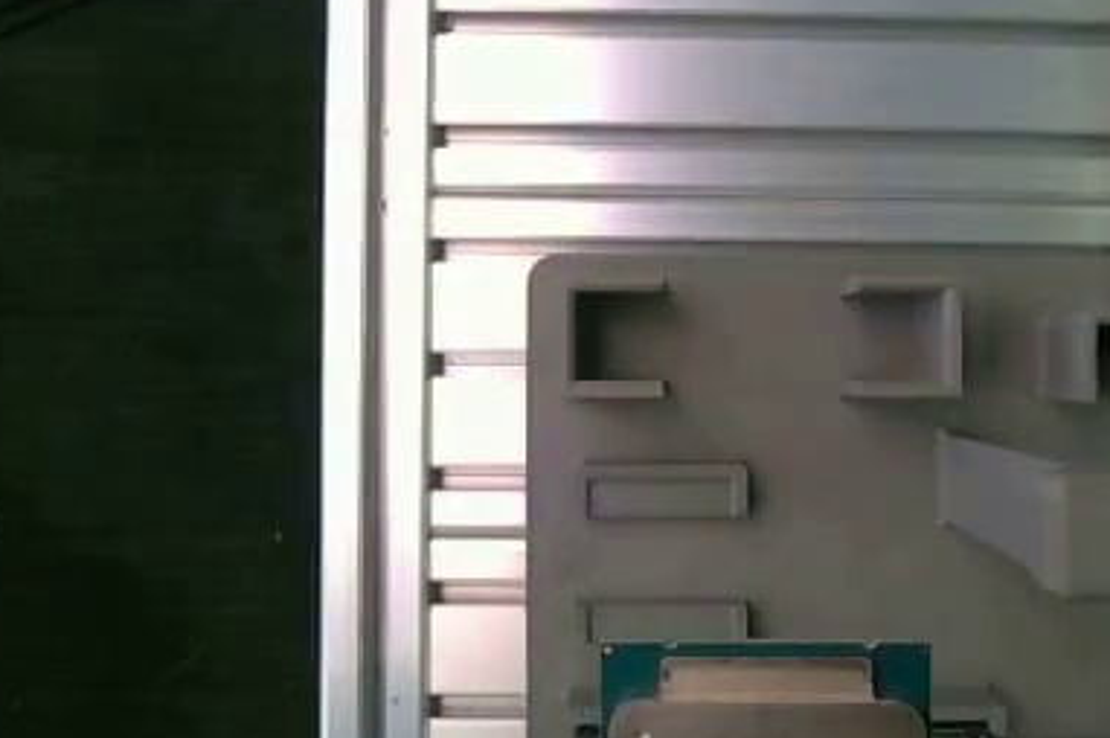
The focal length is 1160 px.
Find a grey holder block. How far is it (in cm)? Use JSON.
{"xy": [1091, 530], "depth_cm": 26.0}
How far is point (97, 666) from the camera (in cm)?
122.3
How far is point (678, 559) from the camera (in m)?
0.40
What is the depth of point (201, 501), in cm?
122.5
